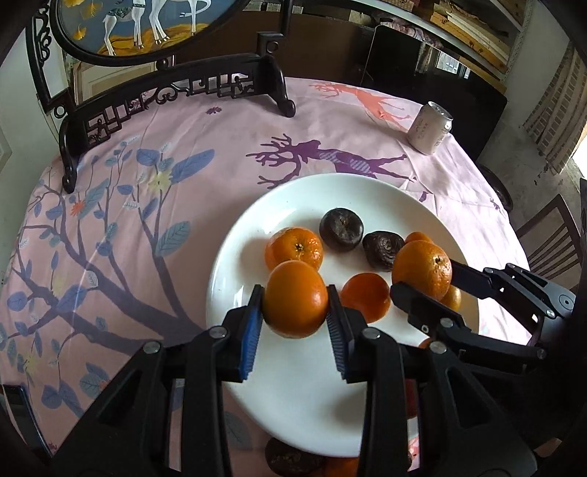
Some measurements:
Does the mandarin at (296, 295) fit in 2 centimeters of space side to side? Reply YES or NO. NO.
How broad is the dark fruit at (341, 226)? (in cm) 3.9 centimeters.
Estimate the camera's range to the mandarin at (296, 295). (in cm) 10.0 centimeters.
In terms of depth, which comes first from the camera: the dark fruit at (341, 226) or the white plate? The white plate.
